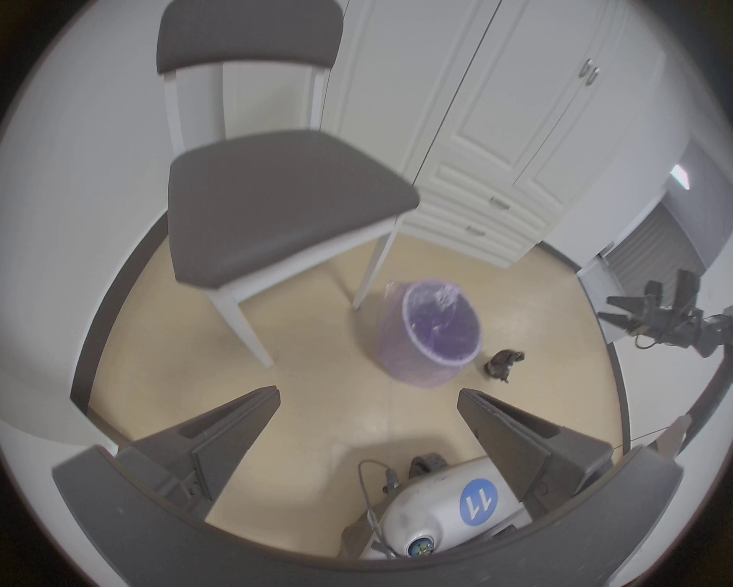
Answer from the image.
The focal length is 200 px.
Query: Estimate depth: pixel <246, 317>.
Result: That's 55.9 cm.
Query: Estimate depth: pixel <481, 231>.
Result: That's 88.0 cm.
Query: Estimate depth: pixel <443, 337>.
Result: That's 51.9 cm.
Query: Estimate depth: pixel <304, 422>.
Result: That's 46.0 cm.
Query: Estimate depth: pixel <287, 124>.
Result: That's 54.5 cm.
